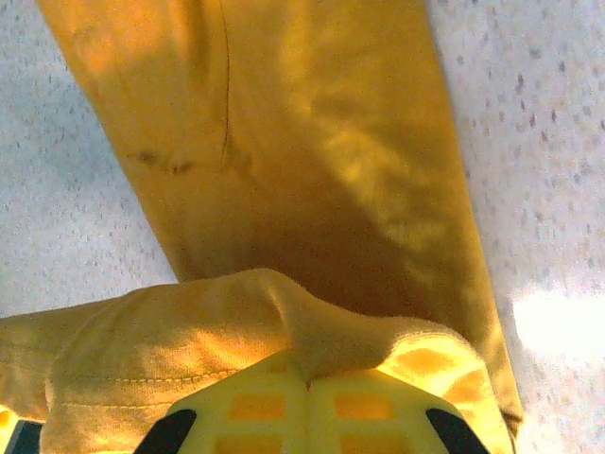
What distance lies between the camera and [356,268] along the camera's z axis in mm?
192

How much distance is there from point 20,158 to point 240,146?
24.8cm

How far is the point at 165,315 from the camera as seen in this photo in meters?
0.117

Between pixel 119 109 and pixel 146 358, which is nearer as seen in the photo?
pixel 146 358

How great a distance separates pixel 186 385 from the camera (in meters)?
0.108

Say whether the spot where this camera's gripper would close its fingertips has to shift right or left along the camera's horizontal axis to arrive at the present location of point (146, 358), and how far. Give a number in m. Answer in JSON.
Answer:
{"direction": "left", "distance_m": 0.048}

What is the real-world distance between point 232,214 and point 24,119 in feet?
0.686

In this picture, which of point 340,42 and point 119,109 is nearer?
point 340,42

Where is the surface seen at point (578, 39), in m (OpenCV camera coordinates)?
(0.089, -0.062, 0.119)

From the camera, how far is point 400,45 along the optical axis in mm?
138

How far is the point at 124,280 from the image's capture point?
31.6 centimetres

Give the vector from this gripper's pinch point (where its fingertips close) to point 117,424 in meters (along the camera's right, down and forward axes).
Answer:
(-0.055, 0.021, 0.012)

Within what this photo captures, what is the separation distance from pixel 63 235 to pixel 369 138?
12.08 inches

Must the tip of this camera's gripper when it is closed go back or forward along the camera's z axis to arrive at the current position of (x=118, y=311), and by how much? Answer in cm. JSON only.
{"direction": "forward", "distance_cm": 3.5}

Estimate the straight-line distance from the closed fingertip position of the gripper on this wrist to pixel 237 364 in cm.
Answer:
2.7

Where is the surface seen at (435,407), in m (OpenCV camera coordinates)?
(0.022, 0.030, 0.063)

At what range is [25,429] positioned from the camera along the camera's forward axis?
0.594 feet

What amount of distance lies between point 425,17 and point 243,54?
0.080 m

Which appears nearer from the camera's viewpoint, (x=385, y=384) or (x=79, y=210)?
(x=385, y=384)

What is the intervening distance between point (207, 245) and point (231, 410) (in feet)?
0.602

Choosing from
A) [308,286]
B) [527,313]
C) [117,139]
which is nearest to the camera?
[527,313]

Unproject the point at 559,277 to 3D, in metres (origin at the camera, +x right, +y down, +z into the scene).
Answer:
(0.105, 0.019, 0.151)

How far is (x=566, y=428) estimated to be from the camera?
17.7 cm

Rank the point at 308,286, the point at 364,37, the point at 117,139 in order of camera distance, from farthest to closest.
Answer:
the point at 117,139
the point at 308,286
the point at 364,37

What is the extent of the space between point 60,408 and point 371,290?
13.8 centimetres

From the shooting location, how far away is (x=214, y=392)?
69mm

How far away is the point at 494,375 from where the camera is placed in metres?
0.181
